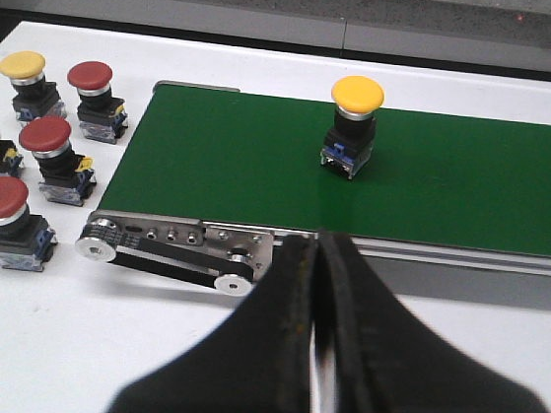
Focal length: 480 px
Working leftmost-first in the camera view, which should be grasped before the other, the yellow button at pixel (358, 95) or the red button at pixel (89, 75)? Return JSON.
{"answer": "the red button"}
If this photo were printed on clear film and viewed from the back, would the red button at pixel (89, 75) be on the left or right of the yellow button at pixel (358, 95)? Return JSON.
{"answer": "right"}
